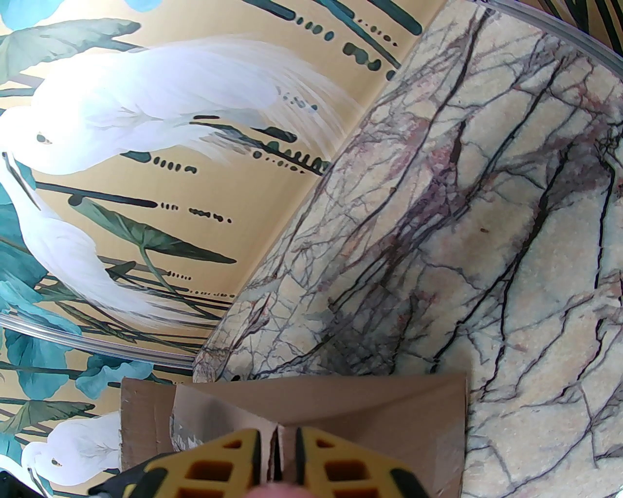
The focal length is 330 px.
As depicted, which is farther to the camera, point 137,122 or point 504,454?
point 137,122

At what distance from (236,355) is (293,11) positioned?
24.58 inches

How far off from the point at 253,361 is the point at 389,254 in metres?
0.35

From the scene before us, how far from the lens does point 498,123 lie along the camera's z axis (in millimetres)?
229

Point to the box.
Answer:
(365, 414)

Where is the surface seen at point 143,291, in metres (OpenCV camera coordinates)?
(-0.323, 0.092, 0.722)

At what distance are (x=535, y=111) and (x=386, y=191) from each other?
204 millimetres

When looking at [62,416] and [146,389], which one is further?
[62,416]

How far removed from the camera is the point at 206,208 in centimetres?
56.4

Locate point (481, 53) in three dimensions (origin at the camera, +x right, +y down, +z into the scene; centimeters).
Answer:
(21.7, -21.3, 24.4)

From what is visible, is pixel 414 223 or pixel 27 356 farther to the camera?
pixel 27 356

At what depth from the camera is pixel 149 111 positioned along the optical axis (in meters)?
0.41

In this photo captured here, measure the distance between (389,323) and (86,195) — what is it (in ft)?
1.70

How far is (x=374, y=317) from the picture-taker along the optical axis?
337 millimetres

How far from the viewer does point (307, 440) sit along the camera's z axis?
75 mm

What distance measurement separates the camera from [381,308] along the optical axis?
0.33m

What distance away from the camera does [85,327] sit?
0.82 meters

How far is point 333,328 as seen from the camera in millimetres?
397
